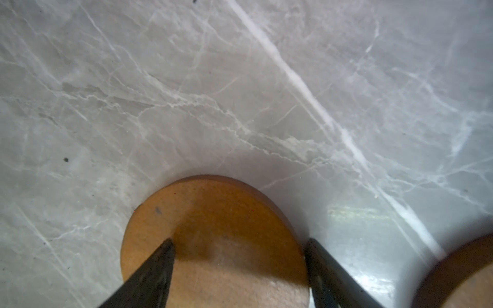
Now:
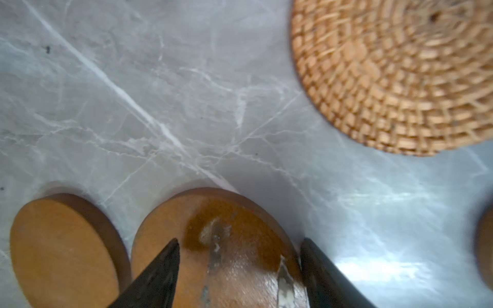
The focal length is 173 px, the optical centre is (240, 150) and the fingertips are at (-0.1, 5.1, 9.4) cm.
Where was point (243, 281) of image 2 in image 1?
out of view
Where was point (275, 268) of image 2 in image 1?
out of view
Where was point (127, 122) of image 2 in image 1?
[292, 116]
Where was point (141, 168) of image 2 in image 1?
[296, 175]
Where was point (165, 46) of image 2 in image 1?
[381, 36]
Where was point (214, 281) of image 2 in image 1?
out of view
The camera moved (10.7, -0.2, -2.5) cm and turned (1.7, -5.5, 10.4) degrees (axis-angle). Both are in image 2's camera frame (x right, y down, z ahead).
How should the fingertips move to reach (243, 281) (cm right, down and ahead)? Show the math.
In image 1: out of view, so can't triangulate
Depth ~ 9.0 cm
Right of the camera ~ 0.2 cm
Down from the camera ~ 6.4 cm
From the fingertips = (right, down, depth) - fingertips = (0.2, 6.4, 9.0) - (-0.1, 5.1, 9.4) = (0.3, 1.3, -0.4) cm
Between the fingers? maybe
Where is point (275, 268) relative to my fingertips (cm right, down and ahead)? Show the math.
In image 1: out of view, so can't triangulate
Depth ~ 8.6 cm
Right of the camera ~ 1.8 cm
Down from the camera ~ 5.5 cm
From the fingertips = (right, down, depth) - fingertips = (1.8, 5.5, 8.6) - (-0.1, 5.1, 9.4) = (1.9, 0.4, -0.8) cm
Between the fingers? yes
